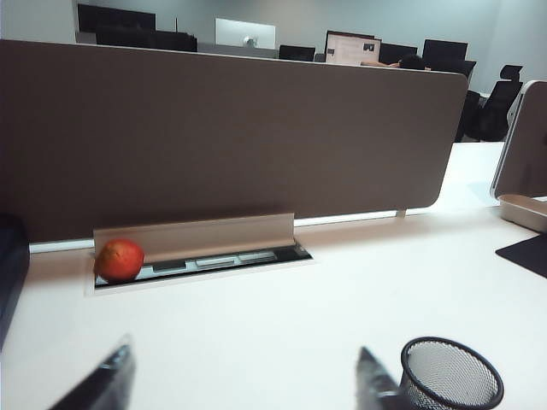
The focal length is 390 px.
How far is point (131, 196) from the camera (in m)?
0.677
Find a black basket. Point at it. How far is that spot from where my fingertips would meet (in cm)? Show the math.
Where the fingertips would meet: at (242, 361), depth ≈ 9.5 cm
Black basket: at (445, 375), depth ≈ 39.8 cm
Forward = object depth − fingertip depth = 39.8 − 9.5 = 30.3 cm
Right of the fingertips ≈ 17.7 cm
Down from the fingertips ≈ 13.5 cm
Total distance = √(forward² + right² + down²) = √(30.3² + 17.7² + 13.5²) = 37.6 cm
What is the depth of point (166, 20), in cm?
437.9
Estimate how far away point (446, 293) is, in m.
0.661
